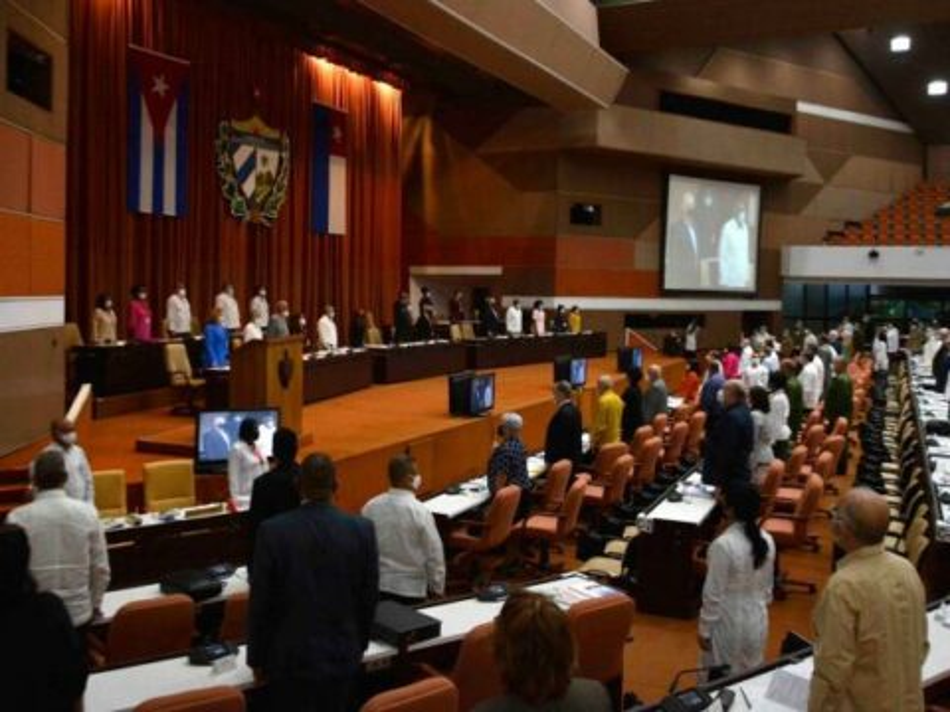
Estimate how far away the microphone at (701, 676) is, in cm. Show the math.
Opposite edges: (670, 683), (729, 668)
Actual size across the line of sight ≈ 27.3 cm
Size in pixels = √((729 − 670)² + (683 − 668)²) = 61 px
Focal length ≈ 980 px
Depth = focal length × actual size ÷ size in pixels = 980 × 27.3 ÷ 61 = 438.6 cm
